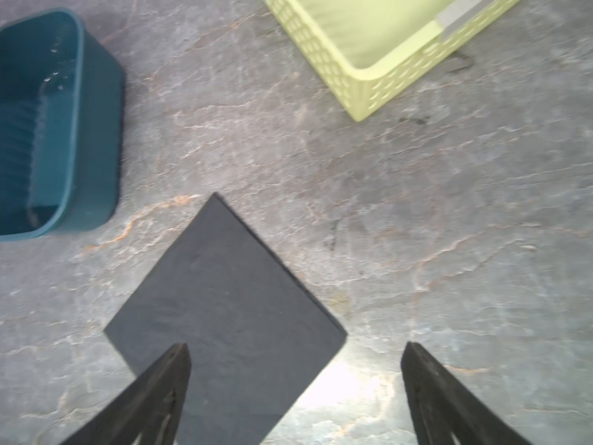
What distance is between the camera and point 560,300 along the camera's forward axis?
0.675ft

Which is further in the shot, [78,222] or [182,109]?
[182,109]

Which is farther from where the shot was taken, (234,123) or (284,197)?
(234,123)

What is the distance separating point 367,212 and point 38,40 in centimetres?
45.1

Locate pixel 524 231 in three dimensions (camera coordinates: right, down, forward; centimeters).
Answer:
(19.6, 0.7, 21.5)

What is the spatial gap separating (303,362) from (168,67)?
36.2cm

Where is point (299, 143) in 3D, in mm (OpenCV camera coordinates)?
(3, -80, 266)

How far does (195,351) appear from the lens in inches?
10.45

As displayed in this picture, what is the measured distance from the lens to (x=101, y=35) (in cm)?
34.4

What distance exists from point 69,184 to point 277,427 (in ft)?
0.969

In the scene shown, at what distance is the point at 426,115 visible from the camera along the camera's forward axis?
24.1 centimetres

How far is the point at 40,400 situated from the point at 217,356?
9.45 inches

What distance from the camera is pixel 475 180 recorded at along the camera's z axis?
227 millimetres

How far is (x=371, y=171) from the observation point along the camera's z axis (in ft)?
0.810

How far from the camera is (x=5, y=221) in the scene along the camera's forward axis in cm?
29.2

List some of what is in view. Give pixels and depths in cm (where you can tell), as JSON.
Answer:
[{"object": "tub", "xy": [97, 134], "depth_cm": 26.3}, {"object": "black paper napkin", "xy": [224, 304], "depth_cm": 26.4}, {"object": "pale yellow-green perforated basket", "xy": [390, 42]}]

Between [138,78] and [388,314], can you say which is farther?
[138,78]

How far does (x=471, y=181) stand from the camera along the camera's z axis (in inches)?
8.96
